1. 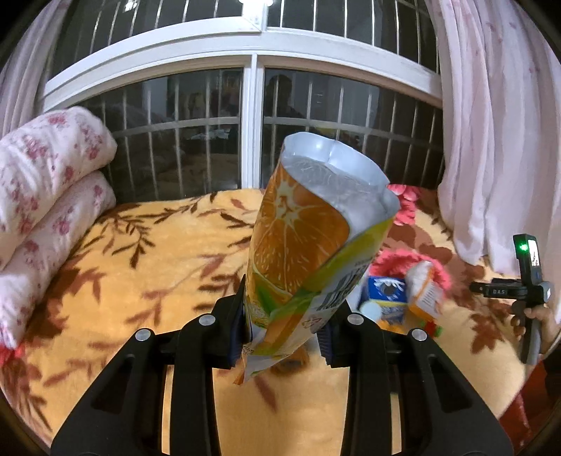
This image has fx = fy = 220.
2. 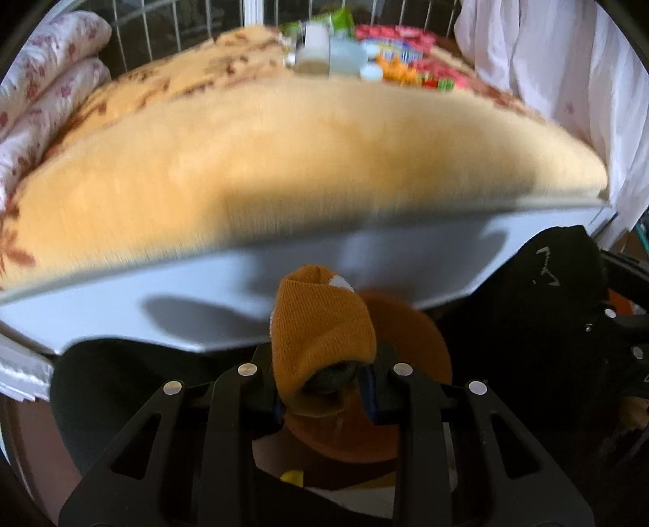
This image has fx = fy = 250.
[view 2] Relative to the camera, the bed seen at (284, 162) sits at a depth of 12.9 centimeters.
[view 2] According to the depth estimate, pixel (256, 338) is 45.7 centimeters from the camera.
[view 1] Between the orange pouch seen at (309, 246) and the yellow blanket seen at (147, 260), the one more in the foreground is the orange pouch.
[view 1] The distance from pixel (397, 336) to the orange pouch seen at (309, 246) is 5.8 centimeters.
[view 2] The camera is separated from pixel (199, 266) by 22.1 centimeters.
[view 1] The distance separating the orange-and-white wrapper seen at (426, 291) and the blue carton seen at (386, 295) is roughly 6.0 centimeters.
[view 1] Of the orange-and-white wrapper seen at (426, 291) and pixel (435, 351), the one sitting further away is the orange-and-white wrapper seen at (426, 291).
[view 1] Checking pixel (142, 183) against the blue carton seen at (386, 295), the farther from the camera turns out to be pixel (142, 183).
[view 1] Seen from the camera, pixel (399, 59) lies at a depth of 40.1 centimeters.
